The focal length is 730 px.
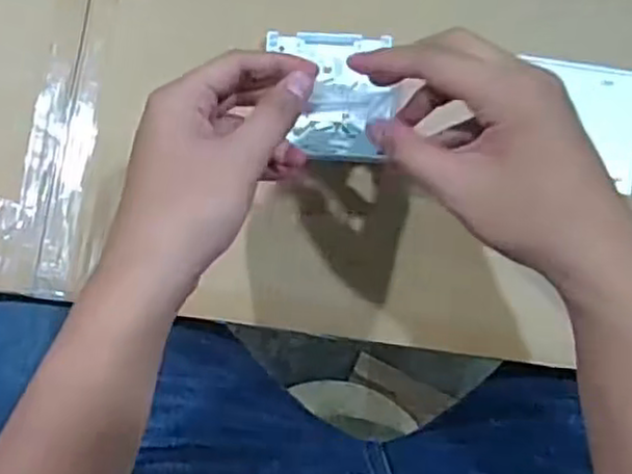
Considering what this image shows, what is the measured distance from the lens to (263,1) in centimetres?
53.1

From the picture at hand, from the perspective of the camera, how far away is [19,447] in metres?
0.332

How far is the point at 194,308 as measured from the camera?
1.577 ft

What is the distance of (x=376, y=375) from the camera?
46.24 inches

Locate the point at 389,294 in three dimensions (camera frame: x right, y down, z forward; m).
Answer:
(0.047, 0.036, 0.489)

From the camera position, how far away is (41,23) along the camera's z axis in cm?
50.8

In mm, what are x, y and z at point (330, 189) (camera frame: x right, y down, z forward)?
(9, -33, 493)

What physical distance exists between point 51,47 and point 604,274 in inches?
15.39

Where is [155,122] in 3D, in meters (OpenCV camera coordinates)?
(-0.082, -0.059, 0.365)

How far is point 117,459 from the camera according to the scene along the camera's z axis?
1.150 ft

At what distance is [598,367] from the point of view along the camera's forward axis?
355 mm

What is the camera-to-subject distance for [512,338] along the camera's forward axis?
0.481 meters

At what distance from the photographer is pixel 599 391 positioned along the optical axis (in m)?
0.359

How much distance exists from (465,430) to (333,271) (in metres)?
0.133
